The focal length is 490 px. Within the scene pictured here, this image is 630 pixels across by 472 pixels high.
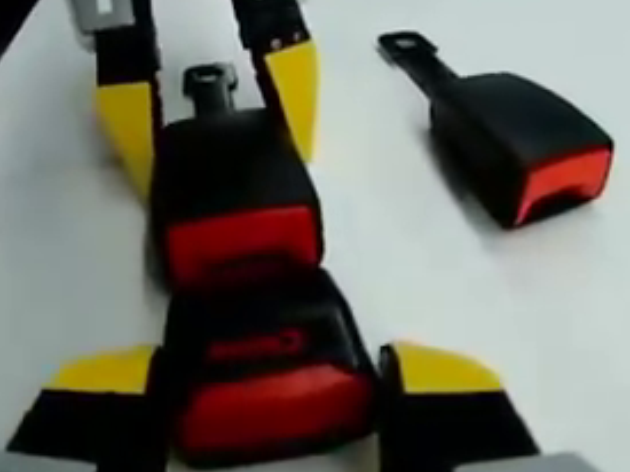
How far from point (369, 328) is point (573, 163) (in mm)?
88

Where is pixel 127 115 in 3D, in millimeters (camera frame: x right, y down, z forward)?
(-69, -43, 164)

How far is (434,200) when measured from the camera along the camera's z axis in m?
0.179

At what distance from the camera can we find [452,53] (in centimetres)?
25.8

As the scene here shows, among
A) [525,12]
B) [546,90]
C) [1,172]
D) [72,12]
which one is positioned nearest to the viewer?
[72,12]

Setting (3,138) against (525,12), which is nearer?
(3,138)

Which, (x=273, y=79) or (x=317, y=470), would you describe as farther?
(x=273, y=79)

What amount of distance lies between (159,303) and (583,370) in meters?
0.134

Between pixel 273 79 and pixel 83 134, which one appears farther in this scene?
pixel 83 134

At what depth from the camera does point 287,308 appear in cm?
12.3

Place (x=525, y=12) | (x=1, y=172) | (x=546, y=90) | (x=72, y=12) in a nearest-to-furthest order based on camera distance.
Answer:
(x=72, y=12), (x=546, y=90), (x=1, y=172), (x=525, y=12)

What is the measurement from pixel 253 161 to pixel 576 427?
13.0 cm

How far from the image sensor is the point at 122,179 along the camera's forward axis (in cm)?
19.3

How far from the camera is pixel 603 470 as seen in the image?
105 mm

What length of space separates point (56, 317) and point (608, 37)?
0.361 m

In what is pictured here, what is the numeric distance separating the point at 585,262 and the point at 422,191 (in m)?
0.069

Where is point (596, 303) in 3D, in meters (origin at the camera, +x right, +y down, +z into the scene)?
(0.094, 0.027, 0.142)

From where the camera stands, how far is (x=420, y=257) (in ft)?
0.529

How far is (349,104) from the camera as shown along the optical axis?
22.5 cm

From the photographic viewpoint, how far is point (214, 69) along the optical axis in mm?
245

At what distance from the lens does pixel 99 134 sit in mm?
217

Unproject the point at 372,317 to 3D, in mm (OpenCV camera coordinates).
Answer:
(18, 25, 146)

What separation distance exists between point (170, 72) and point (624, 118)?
0.254 meters
